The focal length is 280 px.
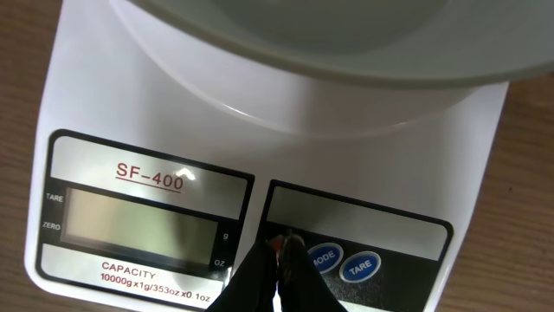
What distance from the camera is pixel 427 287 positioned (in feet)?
0.340

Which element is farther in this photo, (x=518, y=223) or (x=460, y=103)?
(x=518, y=223)

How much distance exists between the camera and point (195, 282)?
4.00 inches

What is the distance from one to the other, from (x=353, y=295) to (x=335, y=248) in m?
0.021

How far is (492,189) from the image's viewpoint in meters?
0.121

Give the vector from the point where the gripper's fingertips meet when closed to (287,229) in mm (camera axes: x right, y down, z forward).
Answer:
(4, -8, 3)

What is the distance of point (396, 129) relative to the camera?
0.095 meters

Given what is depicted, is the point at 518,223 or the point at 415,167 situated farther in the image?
the point at 518,223

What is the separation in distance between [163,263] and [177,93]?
0.060 m

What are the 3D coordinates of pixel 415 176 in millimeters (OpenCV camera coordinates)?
(47, 7, 97)

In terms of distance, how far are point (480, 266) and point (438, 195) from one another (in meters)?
0.054

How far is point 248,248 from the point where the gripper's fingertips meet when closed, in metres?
0.011

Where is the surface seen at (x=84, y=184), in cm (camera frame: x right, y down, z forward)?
(-6.5, 0.9, 9.4)

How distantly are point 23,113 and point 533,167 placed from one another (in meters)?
0.213

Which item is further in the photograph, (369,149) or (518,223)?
(518,223)

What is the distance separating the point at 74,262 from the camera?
0.323 feet

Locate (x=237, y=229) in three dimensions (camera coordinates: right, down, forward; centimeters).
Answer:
(-1.5, 2.5, 9.8)

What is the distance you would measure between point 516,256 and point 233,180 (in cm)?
12.9

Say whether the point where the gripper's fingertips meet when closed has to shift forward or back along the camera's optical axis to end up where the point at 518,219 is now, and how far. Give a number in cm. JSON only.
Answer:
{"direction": "forward", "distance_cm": 2.7}

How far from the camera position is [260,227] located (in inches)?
3.87

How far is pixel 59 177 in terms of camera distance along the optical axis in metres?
0.093

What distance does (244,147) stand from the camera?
93mm

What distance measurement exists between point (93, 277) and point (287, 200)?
75 mm

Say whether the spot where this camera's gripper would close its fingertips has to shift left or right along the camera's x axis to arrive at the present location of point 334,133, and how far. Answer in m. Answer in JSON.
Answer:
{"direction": "right", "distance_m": 0.019}

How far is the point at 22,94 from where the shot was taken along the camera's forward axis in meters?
0.109
